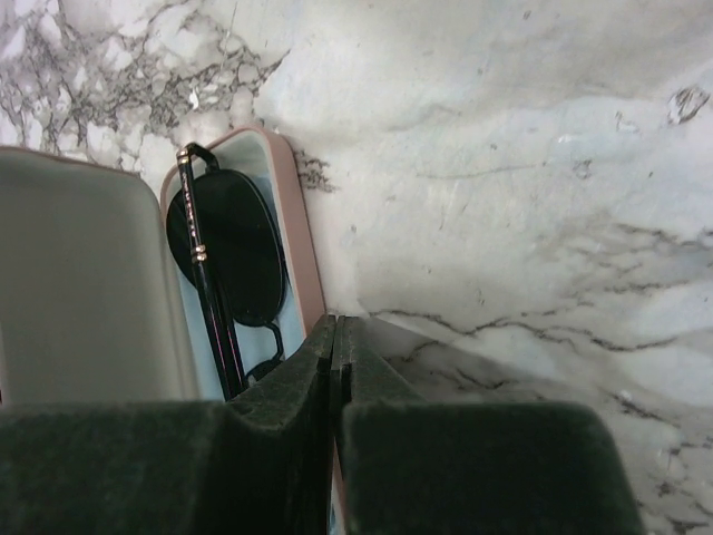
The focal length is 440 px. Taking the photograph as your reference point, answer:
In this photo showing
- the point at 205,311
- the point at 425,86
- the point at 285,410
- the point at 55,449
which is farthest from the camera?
the point at 205,311

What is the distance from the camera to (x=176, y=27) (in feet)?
0.672

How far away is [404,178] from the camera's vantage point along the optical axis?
14.1 centimetres

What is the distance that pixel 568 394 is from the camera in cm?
11.6

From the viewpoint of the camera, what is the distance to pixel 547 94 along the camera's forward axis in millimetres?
117

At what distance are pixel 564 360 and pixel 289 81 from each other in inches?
5.34

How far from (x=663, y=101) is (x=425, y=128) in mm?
62

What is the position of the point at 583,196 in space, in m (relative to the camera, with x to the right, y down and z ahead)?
(0.058, -0.019, 0.113)

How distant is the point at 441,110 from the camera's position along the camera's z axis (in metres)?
0.134

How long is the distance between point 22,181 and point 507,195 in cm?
14.9

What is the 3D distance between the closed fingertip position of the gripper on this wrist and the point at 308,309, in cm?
1.2

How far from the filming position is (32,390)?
0.446ft

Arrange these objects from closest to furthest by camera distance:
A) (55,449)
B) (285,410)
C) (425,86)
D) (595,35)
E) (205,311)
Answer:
(55,449), (285,410), (595,35), (425,86), (205,311)

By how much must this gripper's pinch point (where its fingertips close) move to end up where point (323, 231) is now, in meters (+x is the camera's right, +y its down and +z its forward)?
(-0.006, -0.032, 0.011)

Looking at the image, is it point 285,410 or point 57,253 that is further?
point 57,253

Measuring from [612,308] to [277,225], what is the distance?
111 millimetres

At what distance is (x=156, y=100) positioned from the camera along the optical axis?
21.5 centimetres

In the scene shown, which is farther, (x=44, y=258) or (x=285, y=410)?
(x=44, y=258)

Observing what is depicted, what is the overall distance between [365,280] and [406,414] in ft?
0.385

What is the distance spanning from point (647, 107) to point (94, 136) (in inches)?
10.55

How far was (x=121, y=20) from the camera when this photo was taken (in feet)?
0.755

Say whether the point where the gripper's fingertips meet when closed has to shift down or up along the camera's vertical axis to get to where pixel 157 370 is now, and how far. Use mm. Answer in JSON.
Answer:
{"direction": "down", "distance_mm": 23}

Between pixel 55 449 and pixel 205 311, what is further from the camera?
pixel 205 311

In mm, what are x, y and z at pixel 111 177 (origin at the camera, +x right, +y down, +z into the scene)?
(-91, -34, 161)

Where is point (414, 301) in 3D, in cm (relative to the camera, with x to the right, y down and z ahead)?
(1.8, 1.0, 14.1)

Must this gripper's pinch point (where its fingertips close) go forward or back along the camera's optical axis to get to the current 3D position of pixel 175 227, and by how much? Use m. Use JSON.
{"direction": "forward", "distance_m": 0.032}

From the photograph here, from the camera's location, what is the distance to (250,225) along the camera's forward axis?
16.4 cm
